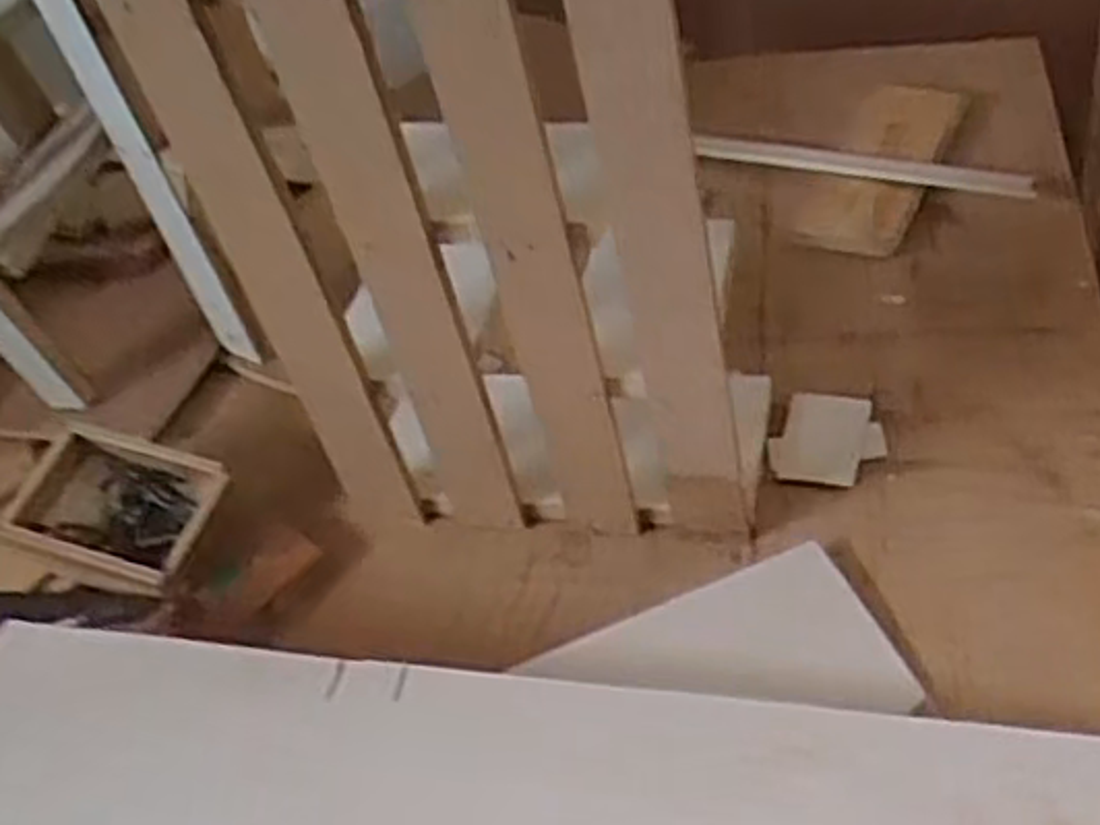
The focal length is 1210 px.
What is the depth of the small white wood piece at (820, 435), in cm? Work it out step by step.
Endpoints: (767, 444), (887, 444)
True span ≈ 8.3 cm
Span in the image = 887 - 767 = 120 px
Depth = focal length × true span / span in the image = 1210 × 8.3 / 120 = 83.7 cm
